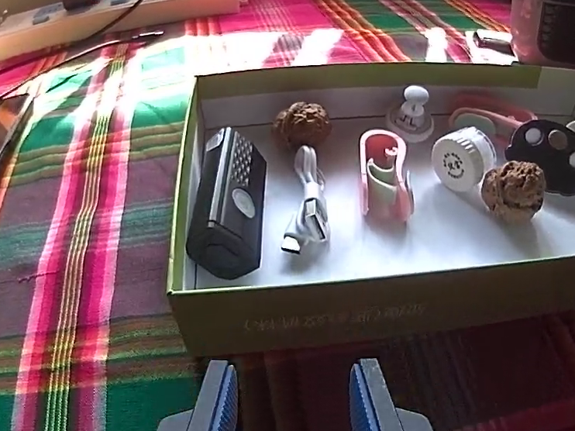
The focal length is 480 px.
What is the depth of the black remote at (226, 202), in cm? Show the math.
Real span ≈ 2.8 cm
Endpoints: (195, 201), (264, 205)
Span in the image = sqrt((264 - 195)^2 + (205 - 201)^2) = 69 px
Depth = focal length * real span / span in the image = 480 * 2.8 / 69 = 19.5 cm
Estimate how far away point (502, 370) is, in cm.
15.8
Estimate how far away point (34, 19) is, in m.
0.38
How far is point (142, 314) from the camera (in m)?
0.18
